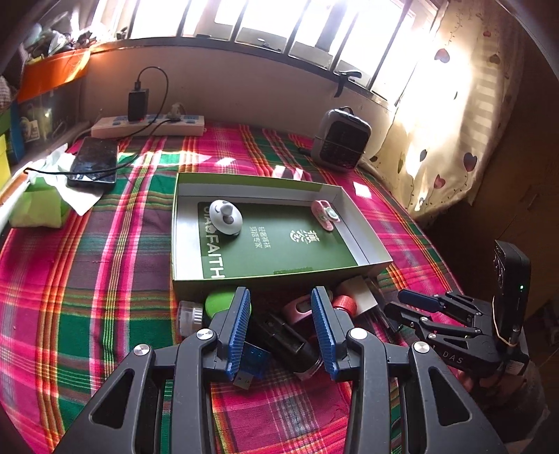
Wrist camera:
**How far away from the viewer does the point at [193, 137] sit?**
37.7 centimeters

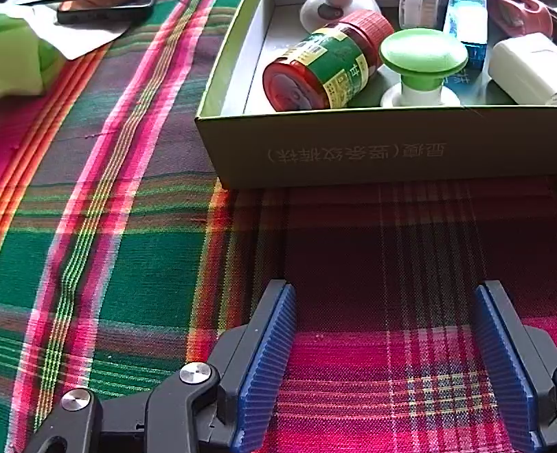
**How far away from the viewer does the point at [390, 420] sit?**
10.6 centimeters

